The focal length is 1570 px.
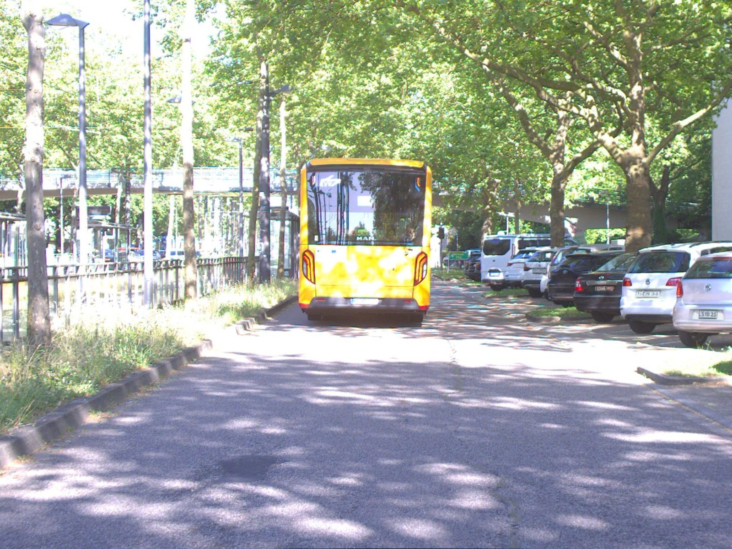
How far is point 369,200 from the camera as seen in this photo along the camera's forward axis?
29.5 meters

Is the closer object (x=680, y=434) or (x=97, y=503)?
(x=97, y=503)

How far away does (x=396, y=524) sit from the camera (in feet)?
28.0

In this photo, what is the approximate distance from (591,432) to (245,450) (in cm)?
308

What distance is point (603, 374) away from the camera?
19046mm

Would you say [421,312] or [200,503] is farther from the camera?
[421,312]

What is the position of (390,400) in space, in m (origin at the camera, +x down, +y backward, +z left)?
(1.24, -15.53, -0.24)

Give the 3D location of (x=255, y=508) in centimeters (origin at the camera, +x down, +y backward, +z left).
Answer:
(134, -901, 63)

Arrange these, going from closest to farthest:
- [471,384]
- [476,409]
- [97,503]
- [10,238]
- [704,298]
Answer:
[97,503], [476,409], [471,384], [704,298], [10,238]

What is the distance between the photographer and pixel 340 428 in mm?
13016

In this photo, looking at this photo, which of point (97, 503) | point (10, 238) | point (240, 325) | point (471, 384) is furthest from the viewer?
point (10, 238)

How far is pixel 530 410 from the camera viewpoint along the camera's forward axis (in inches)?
582

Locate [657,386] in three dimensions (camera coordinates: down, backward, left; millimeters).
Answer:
(1256, -17704, -3297)

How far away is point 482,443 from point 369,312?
1876 cm

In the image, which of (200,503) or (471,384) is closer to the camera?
(200,503)

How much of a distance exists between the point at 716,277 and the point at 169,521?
15.8 meters

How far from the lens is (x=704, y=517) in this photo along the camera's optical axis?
8.86 metres

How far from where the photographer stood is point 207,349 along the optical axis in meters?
20.9

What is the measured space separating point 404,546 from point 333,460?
3140 millimetres

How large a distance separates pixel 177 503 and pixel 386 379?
884 cm

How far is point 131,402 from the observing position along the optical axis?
48.5 feet

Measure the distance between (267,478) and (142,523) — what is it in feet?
5.73

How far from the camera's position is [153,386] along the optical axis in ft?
53.2
